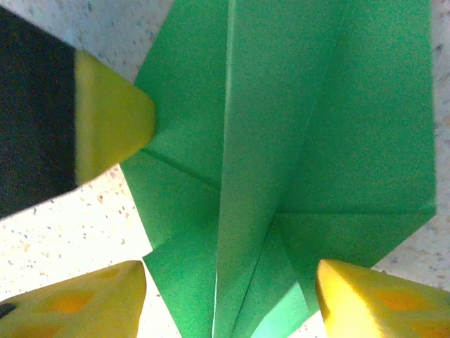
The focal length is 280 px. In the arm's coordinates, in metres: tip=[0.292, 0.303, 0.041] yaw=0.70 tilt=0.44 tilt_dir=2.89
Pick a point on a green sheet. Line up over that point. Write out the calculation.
Green sheet: pixel (288, 160)
Going straight down, the gripper lands at: (234, 266)
Offset right in the image ≈ 0.017 m
Offset up in the image ≈ 0.038 m
Image right, in the arm's axes = (cos(yaw), sin(yaw)) = (cos(0.70), sin(0.70)) = (0.765, 0.644)
Image up, in the arm's axes = (-sin(yaw), cos(yaw)) = (-0.644, 0.765)
Move = offset right × image right + offset up × image up = 0.017 × (0.765, 0.644) + 0.038 × (-0.644, 0.765) = (-0.011, 0.040) m
New position = tip + move = (0.292, 0.303) + (-0.011, 0.040) = (0.281, 0.343) m
Length of the move = √((-0.011)² + 0.040²) = 0.041 m
Lined up before the move (within 0.02 m)? 0.041 ≥ 0.02, so no
